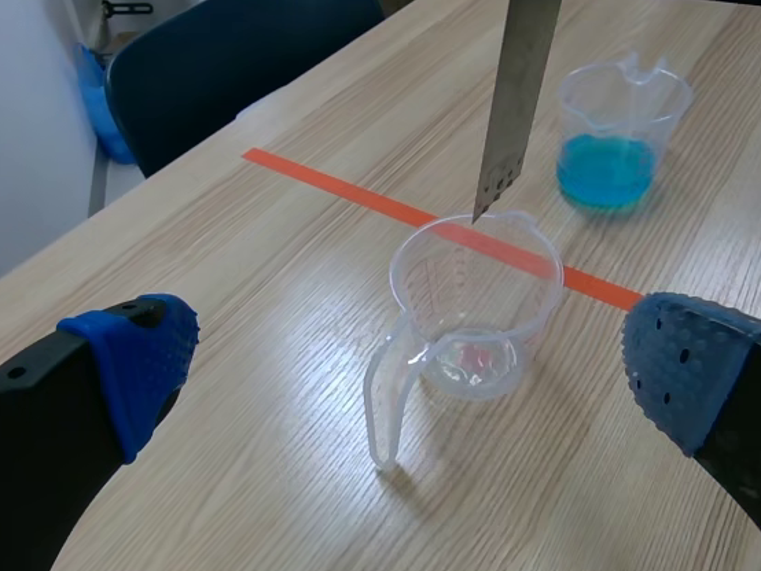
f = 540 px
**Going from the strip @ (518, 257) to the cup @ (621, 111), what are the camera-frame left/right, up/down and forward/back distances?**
right 0.120 meters, then up 0.131 meters, then forward 0.115 meters

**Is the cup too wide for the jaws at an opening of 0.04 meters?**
yes

